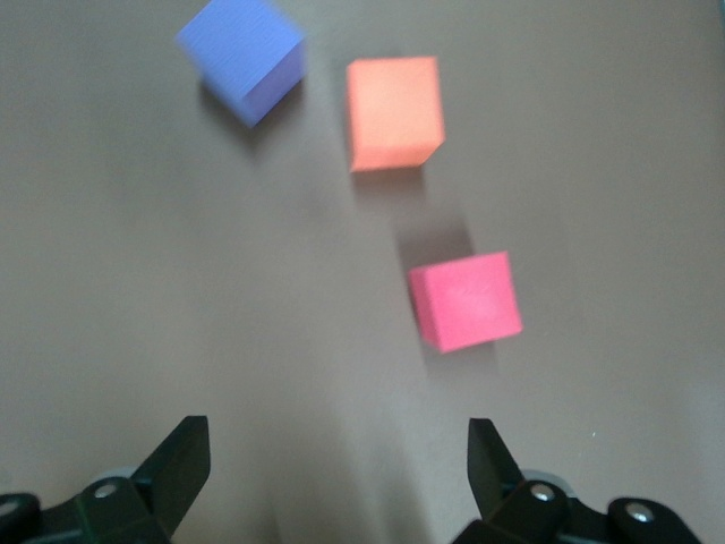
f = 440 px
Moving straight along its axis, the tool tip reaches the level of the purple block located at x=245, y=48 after fifteen centimetres.
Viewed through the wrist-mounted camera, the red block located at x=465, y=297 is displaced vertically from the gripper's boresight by three centimetres up.
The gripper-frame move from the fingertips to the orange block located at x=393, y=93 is three centimetres right, eighteen centimetres up and sixteen centimetres forward.
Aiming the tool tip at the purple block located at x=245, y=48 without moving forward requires seven centimetres left and twenty-one centimetres up.
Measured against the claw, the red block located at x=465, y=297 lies right.
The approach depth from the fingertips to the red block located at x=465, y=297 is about fifteen centimetres.
